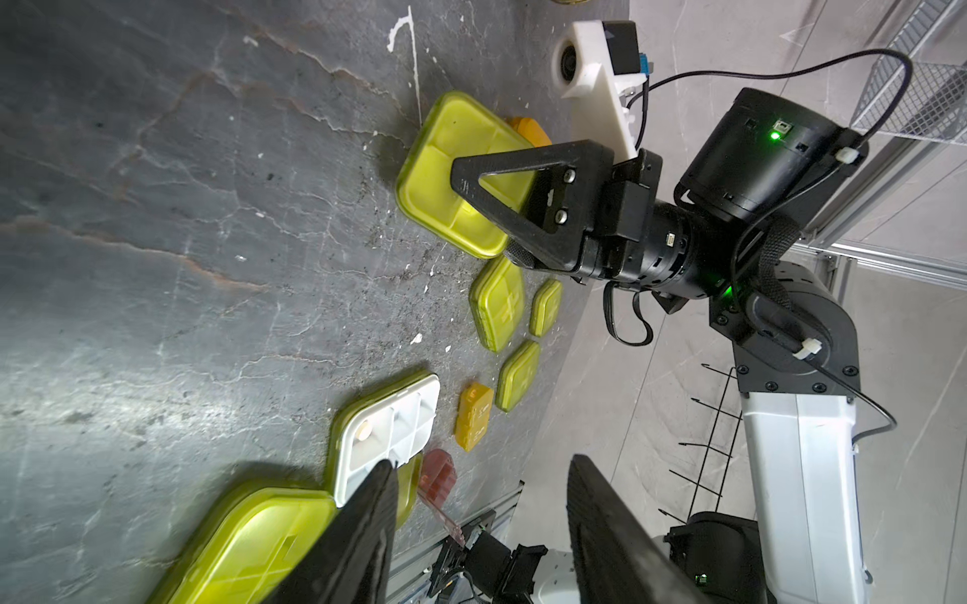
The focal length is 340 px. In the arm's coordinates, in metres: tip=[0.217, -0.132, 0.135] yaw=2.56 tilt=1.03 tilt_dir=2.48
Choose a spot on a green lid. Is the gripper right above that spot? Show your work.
Green lid: pixel (519, 372)
Where the gripper would land: (247, 335)
Offset right in the image ≈ 0.258 m
Offset up in the image ≈ -0.222 m
Image right, in the arm's axes = (cos(yaw), sin(yaw)) = (cos(2.56), sin(2.56)) = (-0.836, 0.549)
Image up, in the arm's axes = (-sin(yaw), cos(yaw)) = (-0.549, -0.836)
Move = offset right × image right + offset up × image up = 0.258 × (-0.836, 0.549) + (-0.222) × (-0.549, -0.836) = (-0.094, 0.327) m
New position = tip + move = (0.217, -0.132) + (-0.094, 0.327) = (0.123, 0.195) m
Distance to move = √((-0.094)² + 0.327²) = 0.340 m
Lined up (within 0.02 m)? 0.340 ≥ 0.02, so no
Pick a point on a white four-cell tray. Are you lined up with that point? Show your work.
White four-cell tray: pixel (388, 433)
Where the gripper would land: (247, 335)
Offset right in the image ≈ 0.047 m
Offset up in the image ≈ -0.103 m
Image right, in the arm's axes = (cos(yaw), sin(yaw)) = (cos(2.56), sin(2.56)) = (-0.836, 0.549)
Image up, in the arm's axes = (-sin(yaw), cos(yaw)) = (-0.549, -0.836)
Move = offset right × image right + offset up × image up = 0.047 × (-0.836, 0.549) + (-0.103) × (-0.549, -0.836) = (0.017, 0.112) m
New position = tip + move = (0.217, -0.132) + (0.017, 0.112) = (0.234, -0.020) m
Distance to move = √(0.017² + 0.112²) = 0.113 m
Lined up (within 0.02 m)? 0.113 ≥ 0.02, so no
